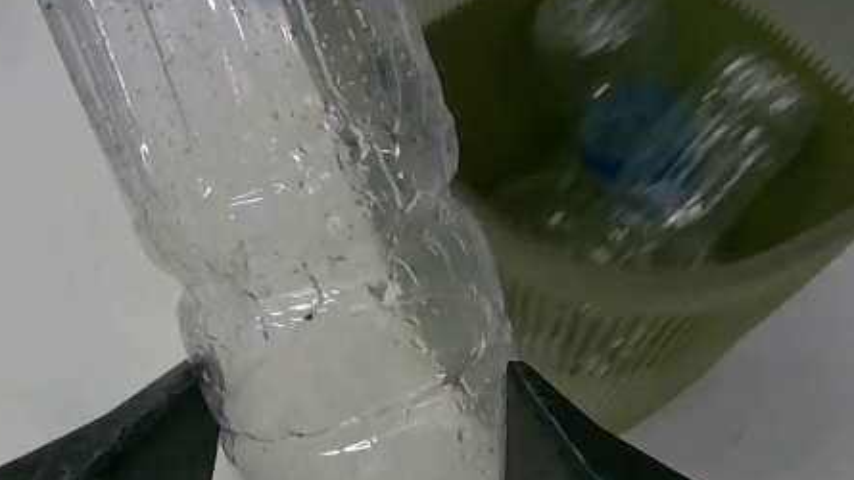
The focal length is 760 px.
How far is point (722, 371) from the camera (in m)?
0.51
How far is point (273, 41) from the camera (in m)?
0.12
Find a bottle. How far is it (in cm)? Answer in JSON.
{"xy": [705, 162], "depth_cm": 38.5}
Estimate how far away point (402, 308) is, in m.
0.14
